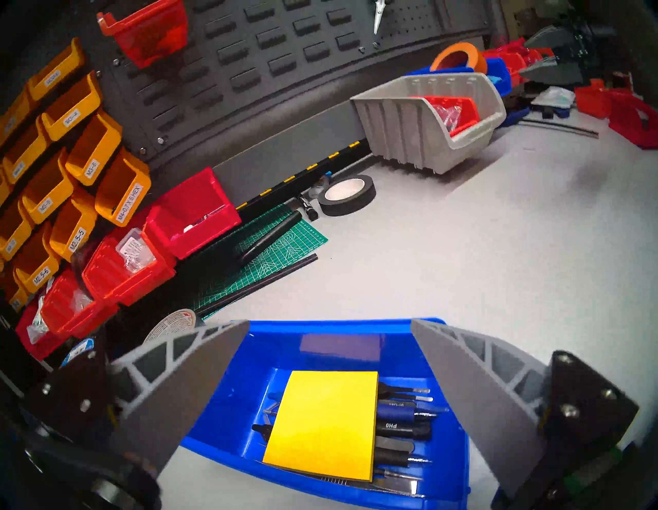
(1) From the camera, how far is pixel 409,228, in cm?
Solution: 35.6cm
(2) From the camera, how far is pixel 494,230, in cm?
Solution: 28.9cm
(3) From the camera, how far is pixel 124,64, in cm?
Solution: 29.7cm
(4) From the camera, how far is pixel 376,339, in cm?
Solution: 16.9cm
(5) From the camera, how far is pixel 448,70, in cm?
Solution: 39.5cm
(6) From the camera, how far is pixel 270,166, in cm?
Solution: 45.2cm
